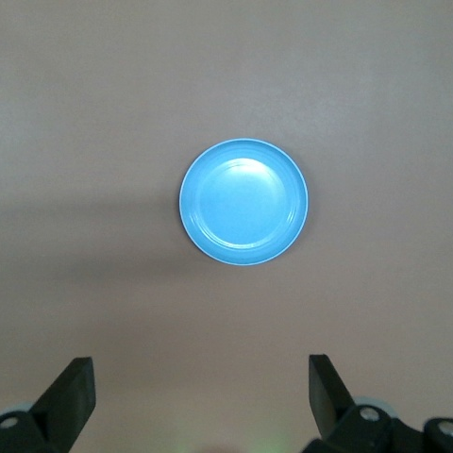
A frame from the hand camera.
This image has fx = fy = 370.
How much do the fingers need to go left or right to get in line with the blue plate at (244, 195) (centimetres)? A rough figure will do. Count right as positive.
4

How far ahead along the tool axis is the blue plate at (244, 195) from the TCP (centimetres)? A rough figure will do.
42

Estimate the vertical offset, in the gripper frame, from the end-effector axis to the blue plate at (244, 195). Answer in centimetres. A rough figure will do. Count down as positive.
-6

